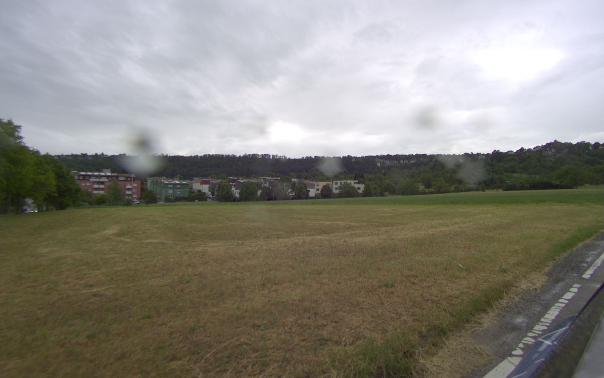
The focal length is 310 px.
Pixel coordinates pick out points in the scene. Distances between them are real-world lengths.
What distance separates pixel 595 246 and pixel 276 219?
12.7 meters

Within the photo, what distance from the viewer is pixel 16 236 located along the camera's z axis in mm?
11516

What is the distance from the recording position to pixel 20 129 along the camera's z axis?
3061 centimetres

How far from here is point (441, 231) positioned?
35.1 feet

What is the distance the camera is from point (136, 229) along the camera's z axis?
12765 mm

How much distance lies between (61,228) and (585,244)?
756 inches

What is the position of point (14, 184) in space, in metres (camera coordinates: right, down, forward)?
(-25.18, -0.08, 27.76)

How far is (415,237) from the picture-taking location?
31.1 feet

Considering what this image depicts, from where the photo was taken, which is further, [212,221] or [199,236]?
[212,221]

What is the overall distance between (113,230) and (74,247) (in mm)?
3918

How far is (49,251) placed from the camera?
828cm

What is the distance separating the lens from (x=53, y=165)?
4230 centimetres

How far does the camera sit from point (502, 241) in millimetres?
8631

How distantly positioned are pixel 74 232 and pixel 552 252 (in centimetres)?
1543

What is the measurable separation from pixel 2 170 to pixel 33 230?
16.7m

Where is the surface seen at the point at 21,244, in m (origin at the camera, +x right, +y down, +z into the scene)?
(-8.30, 1.72, 9.38)

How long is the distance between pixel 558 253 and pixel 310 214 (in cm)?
1493

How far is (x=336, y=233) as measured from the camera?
404 inches

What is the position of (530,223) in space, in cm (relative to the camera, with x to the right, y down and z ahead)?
(981, 153, 1318)

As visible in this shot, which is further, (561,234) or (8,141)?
(8,141)

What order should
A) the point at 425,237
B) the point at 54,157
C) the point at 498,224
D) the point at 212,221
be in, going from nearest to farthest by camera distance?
the point at 425,237
the point at 498,224
the point at 212,221
the point at 54,157

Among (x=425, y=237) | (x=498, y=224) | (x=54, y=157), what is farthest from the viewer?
(x=54, y=157)

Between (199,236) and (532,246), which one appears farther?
(199,236)
